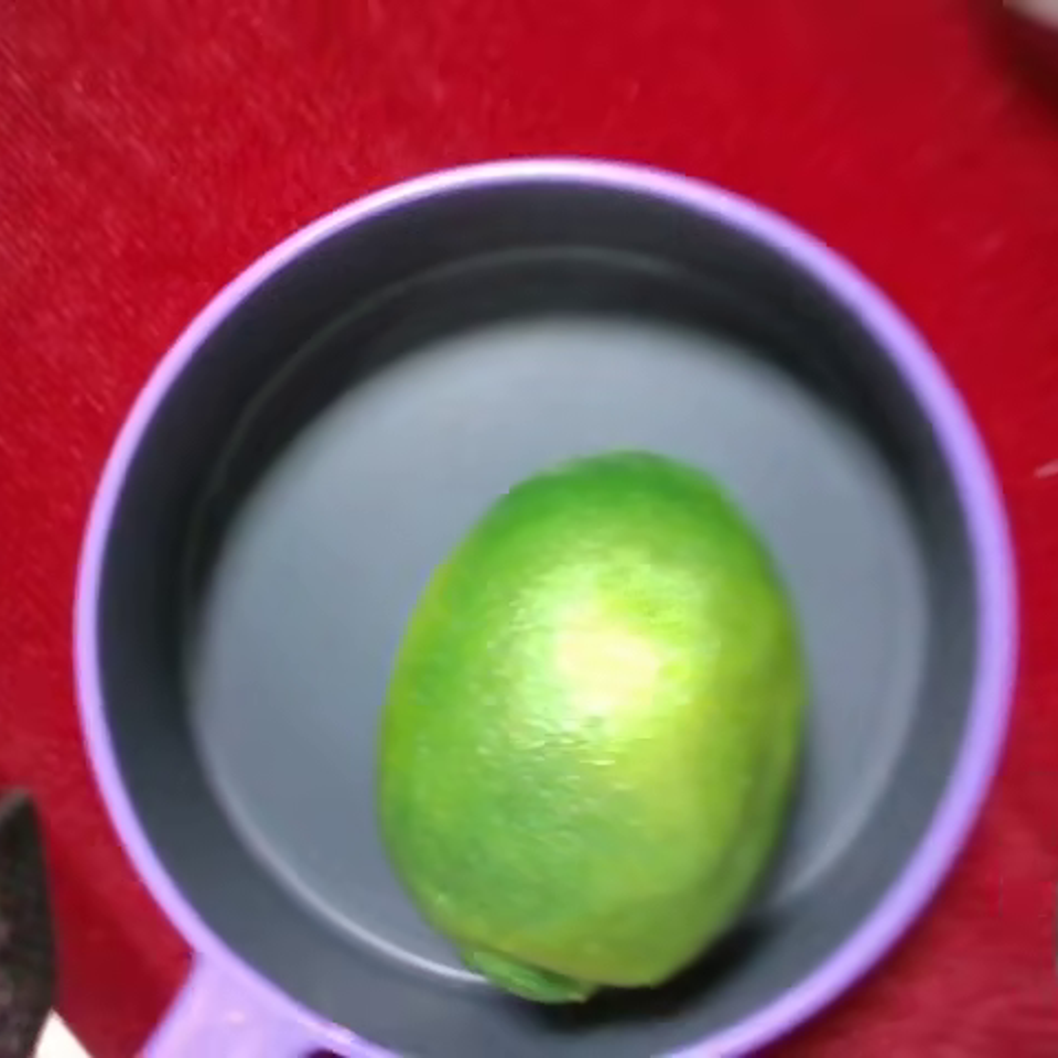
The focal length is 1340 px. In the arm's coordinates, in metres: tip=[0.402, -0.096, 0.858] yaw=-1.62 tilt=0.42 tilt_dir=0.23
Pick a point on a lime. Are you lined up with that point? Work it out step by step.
Lime: at (587, 715)
Spot straight below the gripper: (573, 752)
Offset right in the image ~ 0.002 m
Offset up in the image ~ 0.005 m
Image right, in the arm's axes = (cos(yaw), sin(yaw)) = (cos(-1.62), sin(-1.62)) = (-0.049, -0.999)
Image up, in the arm's axes = (-sin(yaw), cos(yaw)) = (0.999, -0.049)
Move = offset right * image right + offset up * image up = 0.002 * (-0.049, -0.999) + 0.005 * (0.999, -0.049) = (0.005, -0.002) m
Goal = tip + move = (0.402, -0.096) + (0.005, -0.002) = (0.407, -0.098) m
Distance to move = sqrt(0.005**2 + (-0.002)**2) = 0.005 m
Lined up (within 0.02 m)? 0.005 < 0.02, so yes
